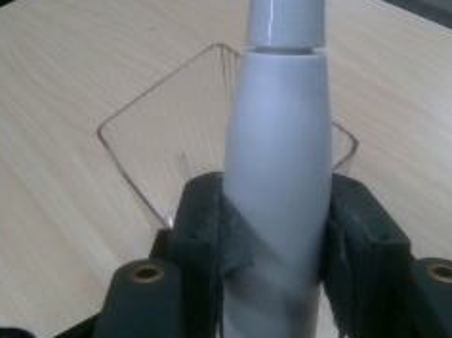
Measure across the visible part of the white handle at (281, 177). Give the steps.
Actual span ≈ 2.3 cm
Opposite edges: (223, 176), (330, 178)
Span in the image = √((330 − 223)² + (178 − 176)²) = 107 px
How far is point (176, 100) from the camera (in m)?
0.249
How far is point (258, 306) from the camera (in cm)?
9.1
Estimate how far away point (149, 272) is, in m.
0.071
